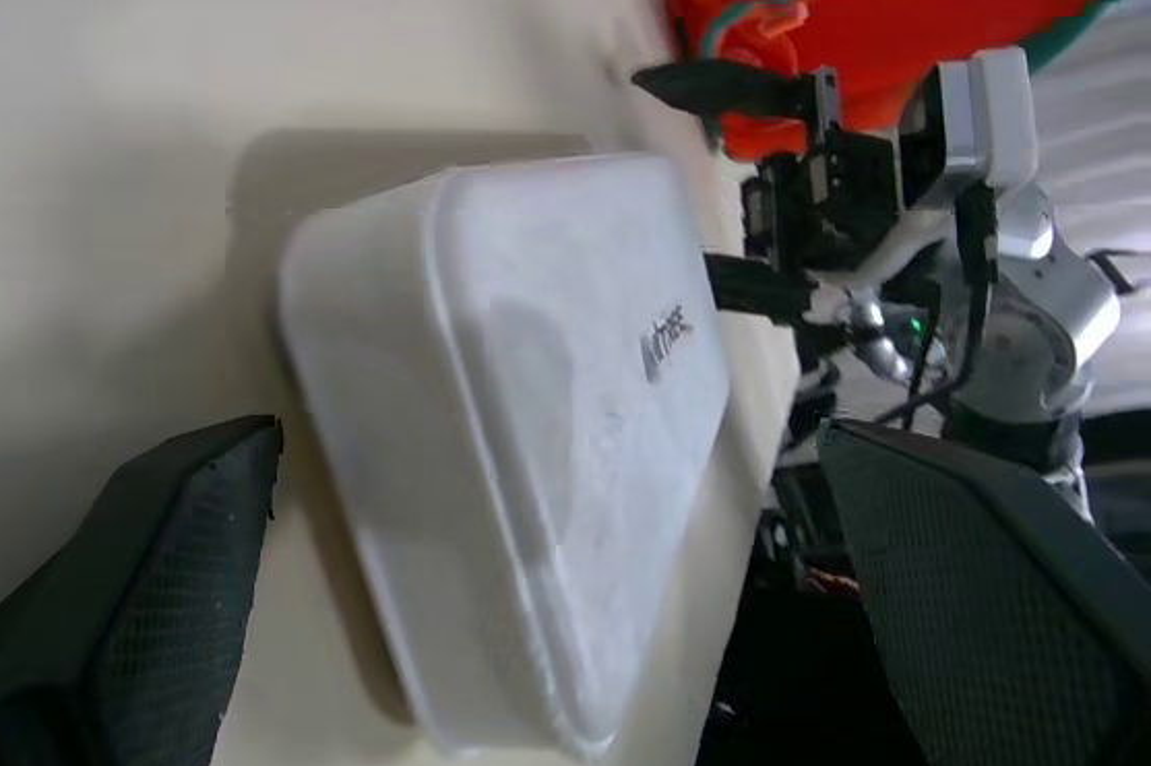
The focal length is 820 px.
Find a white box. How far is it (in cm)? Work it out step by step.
Location: (501, 329)
Endpoints: (461, 170), (605, 746)
Size in pixels = √((605 − 461)² + (746 − 170)²) = 594 px
True size ≈ 7.8 cm
Distance = focal length × true size / size in pixels = 820 × 7.8 / 594 = 10.8 cm
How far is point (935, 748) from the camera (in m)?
0.08
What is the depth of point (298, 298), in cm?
10.0
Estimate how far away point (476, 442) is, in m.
0.10
